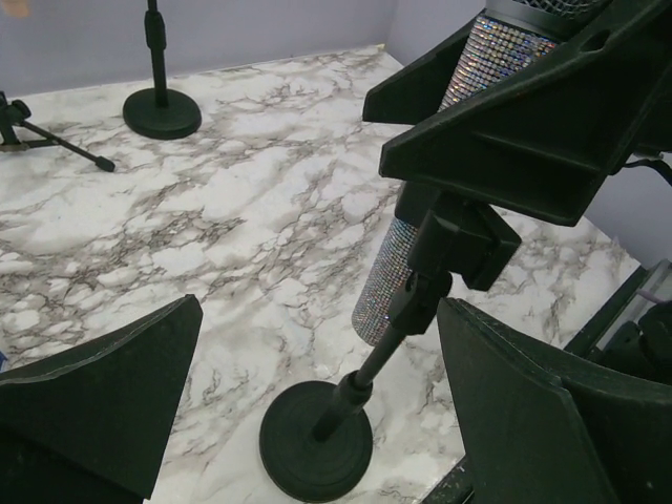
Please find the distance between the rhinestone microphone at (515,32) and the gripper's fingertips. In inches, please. 5.1 inches
